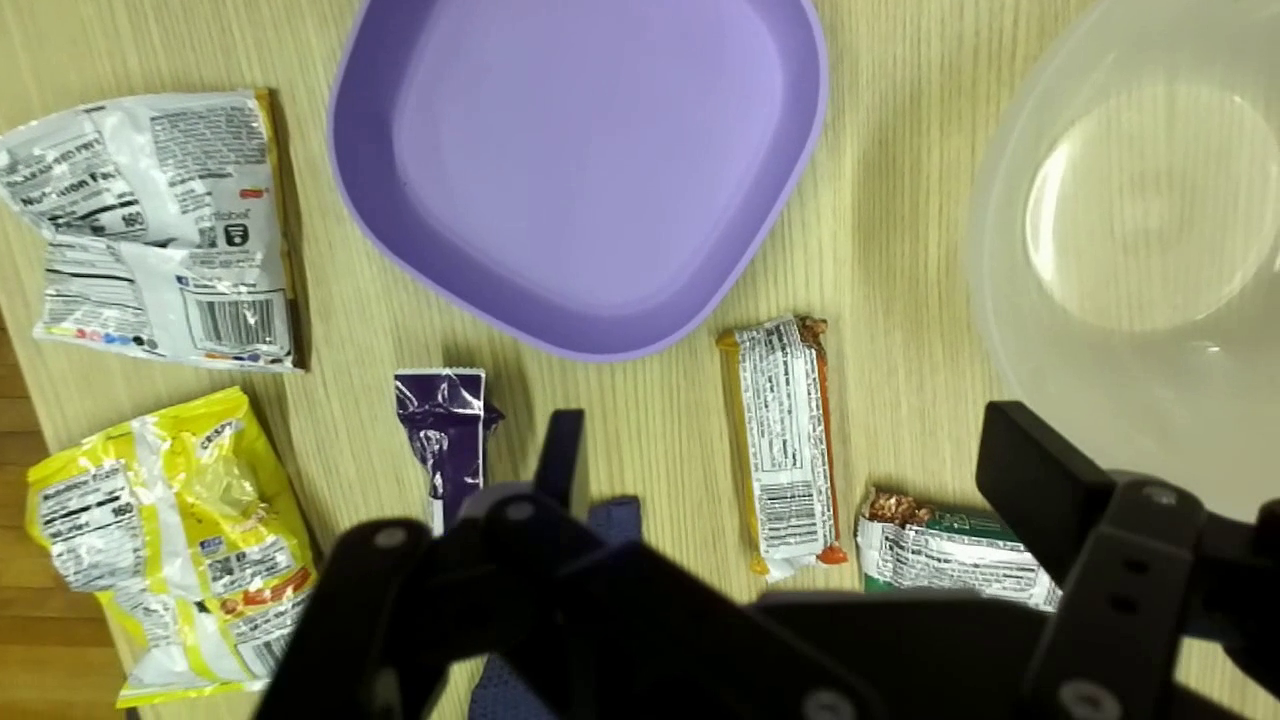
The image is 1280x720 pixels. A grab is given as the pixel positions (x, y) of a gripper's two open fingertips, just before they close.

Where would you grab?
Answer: [[717, 456], [850, 439]]

